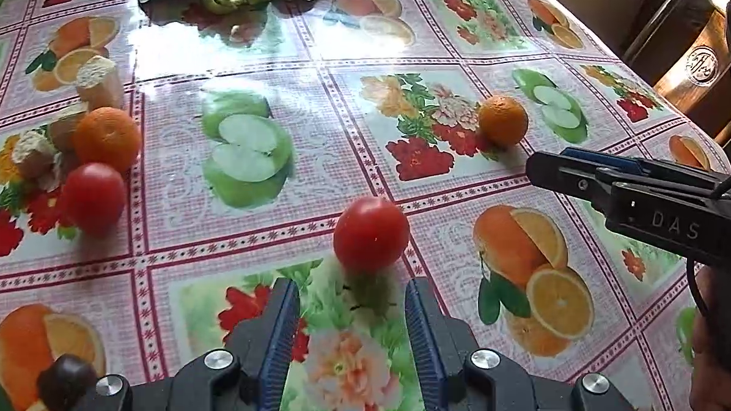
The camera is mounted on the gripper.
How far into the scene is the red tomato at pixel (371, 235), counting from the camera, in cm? 15.1cm.
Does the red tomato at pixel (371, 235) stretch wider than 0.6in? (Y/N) Y.
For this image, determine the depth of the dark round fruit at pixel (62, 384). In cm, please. 9.1cm.
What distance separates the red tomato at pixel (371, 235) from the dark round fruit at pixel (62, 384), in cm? 13.6cm.
